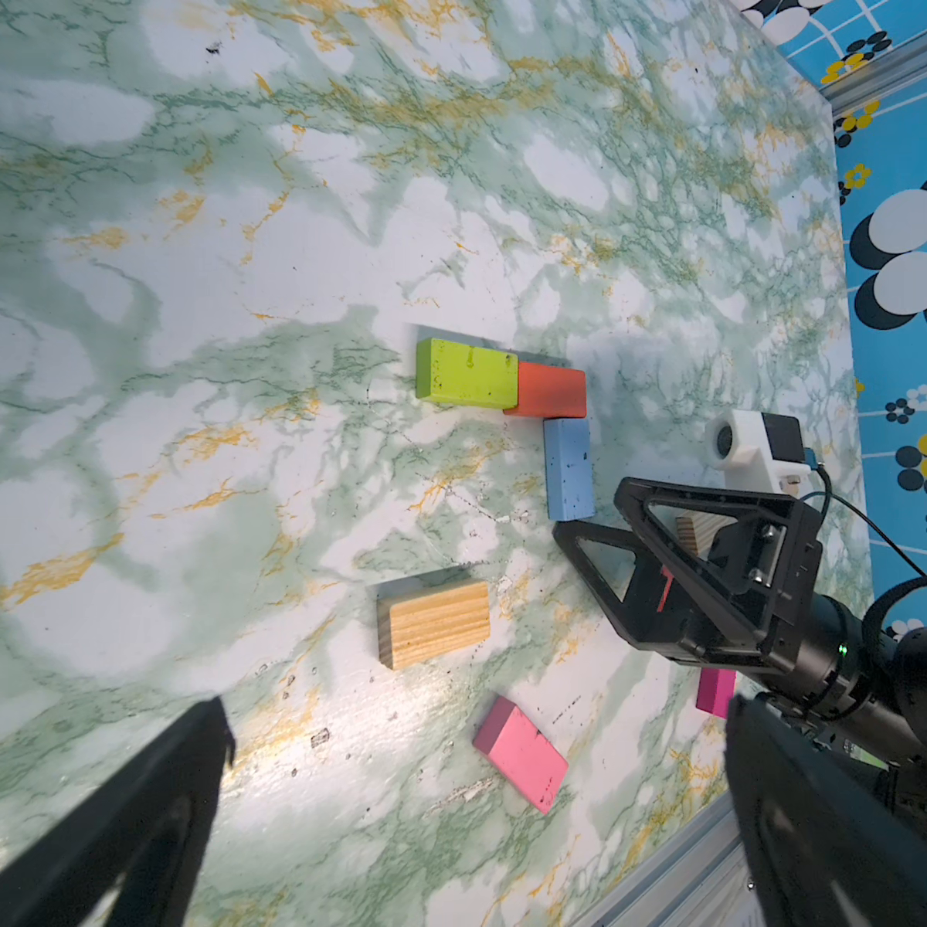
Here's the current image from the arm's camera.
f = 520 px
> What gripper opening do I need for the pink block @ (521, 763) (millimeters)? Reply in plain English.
Probably around 31 mm.
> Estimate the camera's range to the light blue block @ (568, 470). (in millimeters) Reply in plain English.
328 mm from the camera.
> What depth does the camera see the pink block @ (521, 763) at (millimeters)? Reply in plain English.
289 mm.
